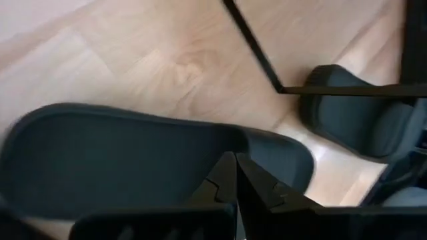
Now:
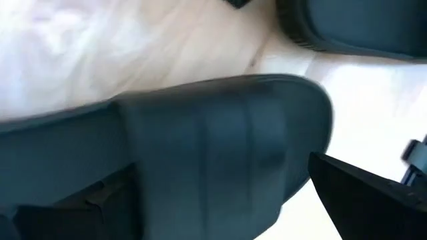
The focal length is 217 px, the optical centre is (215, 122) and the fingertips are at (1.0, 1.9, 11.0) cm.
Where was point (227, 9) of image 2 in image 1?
[273, 92]
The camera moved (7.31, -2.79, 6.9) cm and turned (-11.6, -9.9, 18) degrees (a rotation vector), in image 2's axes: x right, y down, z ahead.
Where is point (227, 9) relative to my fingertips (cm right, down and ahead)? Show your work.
Same point in image 1: (273, 92)
Lens distortion: small
Without the rotation = (273, 92) rotated by (11.6, 9.9, -18) degrees = (299, 17)
Shift in x = 299 - 227 = 72 px
Pixels from centre = 299 - 215 = 84 px
Depth = (focal length * move right - pixels from centre * move ahead) / shift = (217 * 7.31 - 84 * 6.9) / 72 = (1586.27 - 579.6) / 72 = 1006.67 / 72 = 14.0 cm
Right of the camera = (x - centre x) * depth / focal length = (227 - 215) * 14.0 / 217 = 0.8 cm
Down from the camera = (y - centre y) * depth / focal length = (9 - 122) * 14.0 / 217 = -7.3 cm
Offset = (right, down, depth) - fingertips = (0.8, -7.3, 14.0) - (1.0, 1.9, 11.0) = (-0.2, -9.2, 3.0) cm
Between the fingers? no
